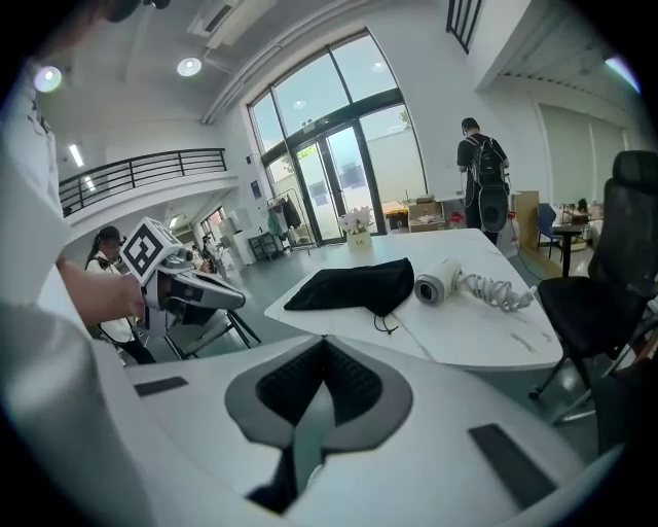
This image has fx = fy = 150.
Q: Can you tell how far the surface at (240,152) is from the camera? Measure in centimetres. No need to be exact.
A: 351
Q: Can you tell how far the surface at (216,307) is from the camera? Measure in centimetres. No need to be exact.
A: 19
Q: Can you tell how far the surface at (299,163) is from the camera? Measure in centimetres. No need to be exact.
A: 333
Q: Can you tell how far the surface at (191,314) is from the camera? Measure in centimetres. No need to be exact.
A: 20
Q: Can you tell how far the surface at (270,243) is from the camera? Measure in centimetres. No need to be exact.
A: 421
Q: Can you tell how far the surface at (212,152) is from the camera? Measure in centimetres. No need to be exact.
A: 342
